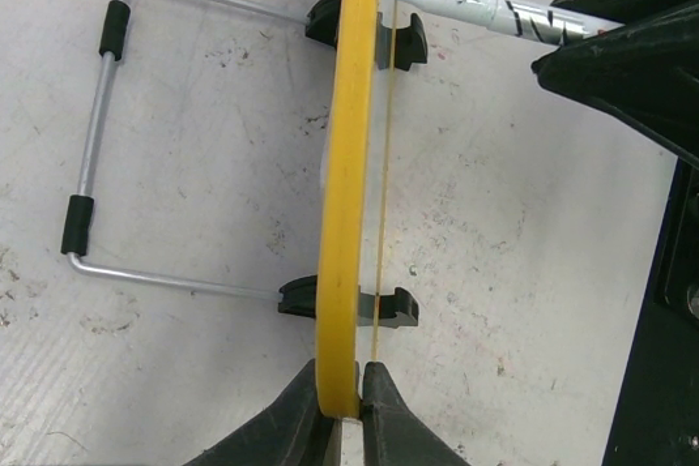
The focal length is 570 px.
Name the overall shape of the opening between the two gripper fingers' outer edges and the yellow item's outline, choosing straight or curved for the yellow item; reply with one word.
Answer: Curved
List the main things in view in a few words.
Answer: yellow strip, wire stand, gripper jaws, white surface
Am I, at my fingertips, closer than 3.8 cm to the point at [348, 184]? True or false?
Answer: false
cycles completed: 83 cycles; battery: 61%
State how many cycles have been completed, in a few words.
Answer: 83 cycles
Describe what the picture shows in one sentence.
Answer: Black gripper jaws are at a long yellow strip that lies across a metal wire stand with black holders, on a scuffed white surface.
